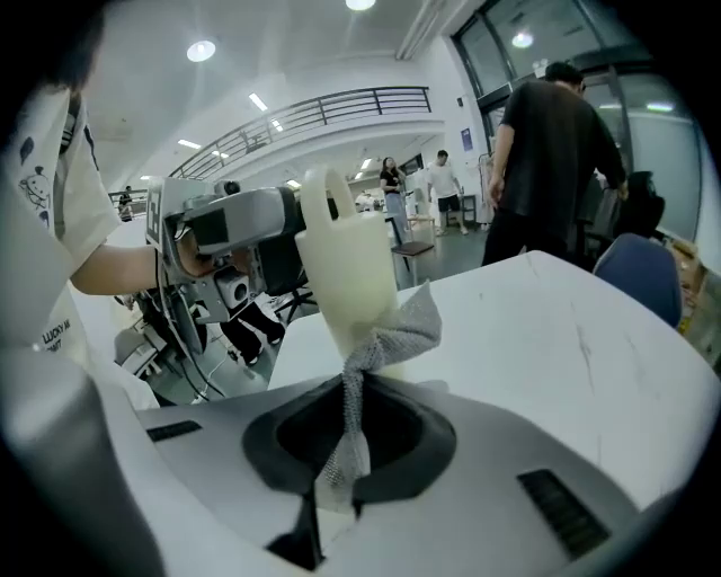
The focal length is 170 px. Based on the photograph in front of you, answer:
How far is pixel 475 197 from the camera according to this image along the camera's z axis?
2.923 metres

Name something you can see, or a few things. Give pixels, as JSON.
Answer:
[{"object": "grey mesh cloth", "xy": [377, 348]}, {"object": "container", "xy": [344, 271]}]

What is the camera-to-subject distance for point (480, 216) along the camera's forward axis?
3011 mm

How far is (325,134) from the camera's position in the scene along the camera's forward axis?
2.758 metres

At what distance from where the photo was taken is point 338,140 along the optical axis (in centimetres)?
286.3

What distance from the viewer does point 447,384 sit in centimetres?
17.5

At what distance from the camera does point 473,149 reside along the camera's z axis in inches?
93.39

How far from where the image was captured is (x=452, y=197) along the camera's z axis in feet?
10.676

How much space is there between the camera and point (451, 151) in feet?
9.790
